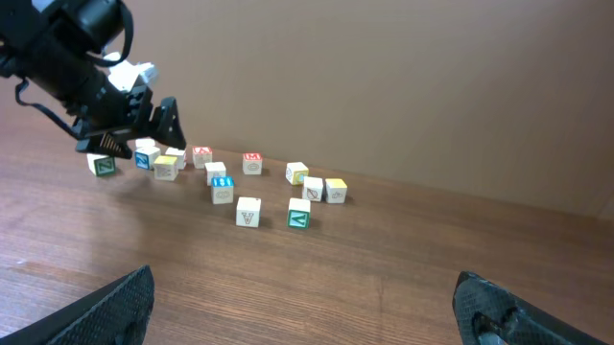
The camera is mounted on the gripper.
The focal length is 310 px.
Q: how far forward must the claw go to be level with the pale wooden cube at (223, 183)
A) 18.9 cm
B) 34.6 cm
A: B)
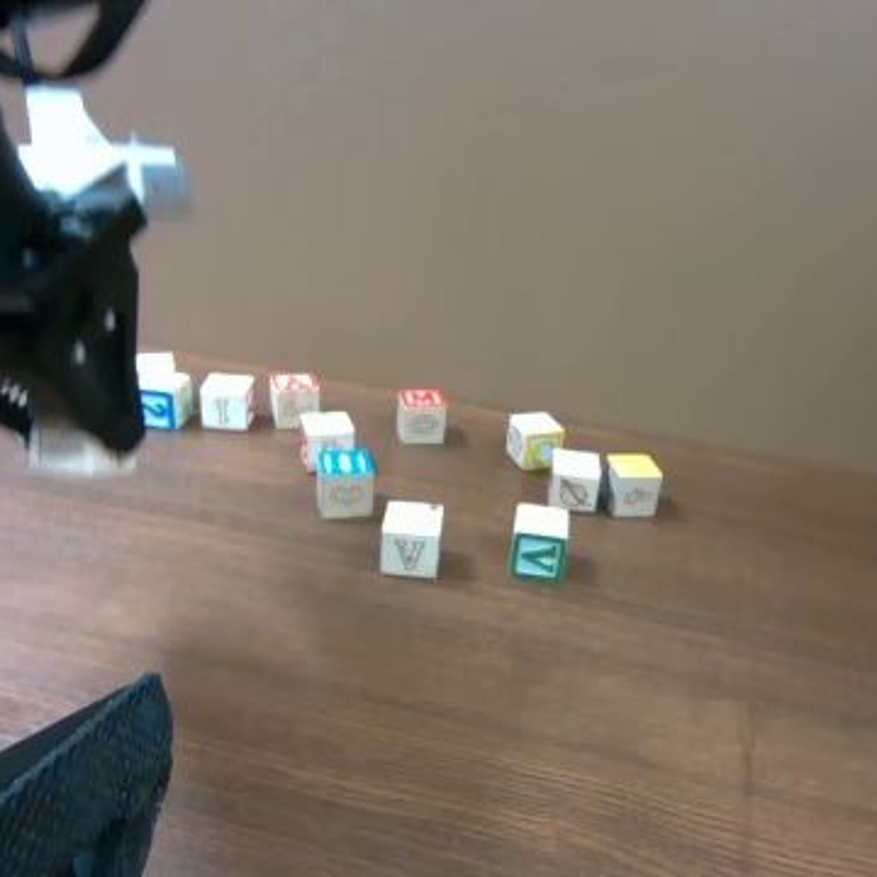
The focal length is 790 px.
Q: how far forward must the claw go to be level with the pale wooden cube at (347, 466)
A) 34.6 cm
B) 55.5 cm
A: A)
